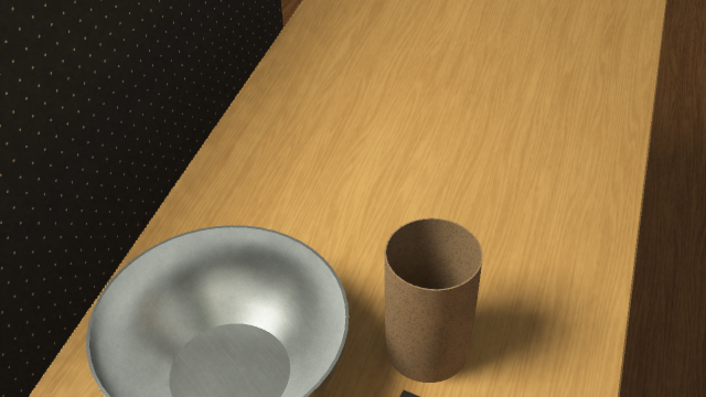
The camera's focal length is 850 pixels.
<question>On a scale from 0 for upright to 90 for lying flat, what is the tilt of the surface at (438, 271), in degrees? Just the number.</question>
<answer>1</answer>
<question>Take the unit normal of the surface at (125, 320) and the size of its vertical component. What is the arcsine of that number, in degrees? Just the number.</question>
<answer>31</answer>
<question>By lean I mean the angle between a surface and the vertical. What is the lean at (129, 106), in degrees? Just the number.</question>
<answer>0</answer>
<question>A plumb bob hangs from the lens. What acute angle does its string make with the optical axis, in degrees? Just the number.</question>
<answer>46</answer>
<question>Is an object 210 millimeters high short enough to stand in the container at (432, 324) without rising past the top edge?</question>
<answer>No</answer>
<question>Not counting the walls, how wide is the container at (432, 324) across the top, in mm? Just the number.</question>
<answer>81</answer>
